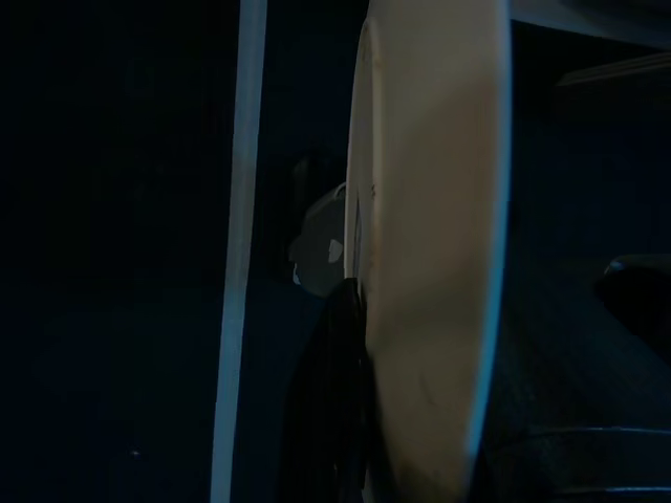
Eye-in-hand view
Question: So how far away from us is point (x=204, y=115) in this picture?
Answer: about 24.2 in

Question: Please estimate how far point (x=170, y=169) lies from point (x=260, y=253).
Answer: about 7.0 in

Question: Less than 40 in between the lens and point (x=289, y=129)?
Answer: yes

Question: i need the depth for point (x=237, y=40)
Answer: about 23.9 in

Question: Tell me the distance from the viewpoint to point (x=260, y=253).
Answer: about 25.6 in

